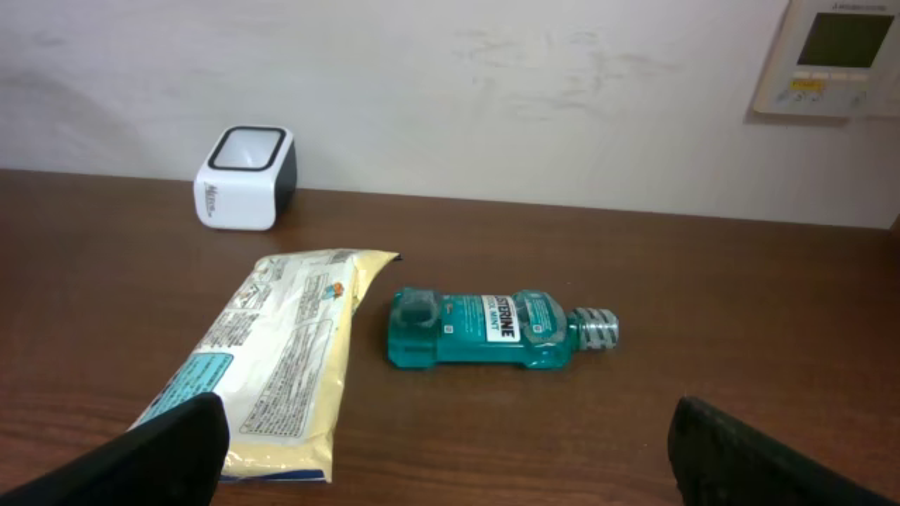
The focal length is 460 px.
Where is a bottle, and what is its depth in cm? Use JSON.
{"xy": [513, 329], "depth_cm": 33.3}
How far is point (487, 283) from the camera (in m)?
0.450
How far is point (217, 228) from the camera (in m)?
0.516
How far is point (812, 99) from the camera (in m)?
0.534
